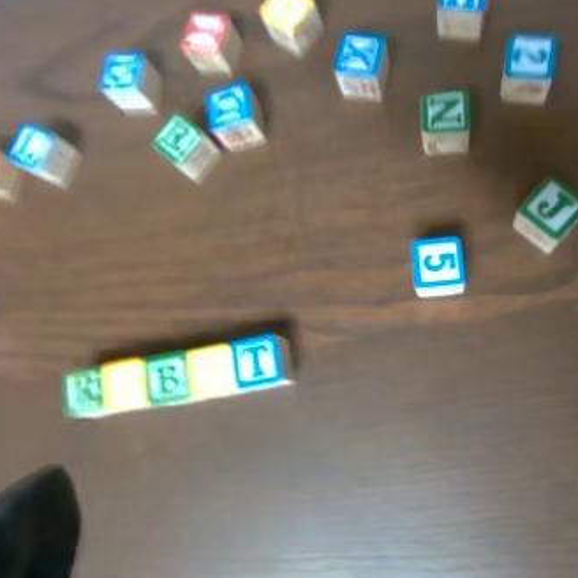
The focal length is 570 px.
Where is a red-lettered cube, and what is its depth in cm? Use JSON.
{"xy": [212, 41], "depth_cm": 40.9}
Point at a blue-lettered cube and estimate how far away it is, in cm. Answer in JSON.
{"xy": [436, 252], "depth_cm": 34.9}
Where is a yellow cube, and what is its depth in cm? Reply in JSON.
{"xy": [212, 377], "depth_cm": 36.3}
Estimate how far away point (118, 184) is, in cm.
43.8
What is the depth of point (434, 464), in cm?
35.6
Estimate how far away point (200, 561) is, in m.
0.373
